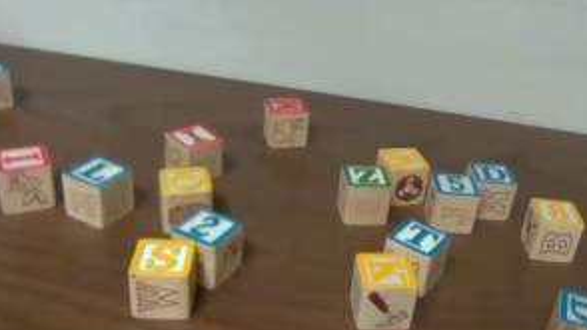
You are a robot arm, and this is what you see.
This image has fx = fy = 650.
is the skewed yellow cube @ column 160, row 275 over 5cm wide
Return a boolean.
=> False
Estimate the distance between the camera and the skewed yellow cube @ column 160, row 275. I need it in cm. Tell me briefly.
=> Approximately 32.2cm.
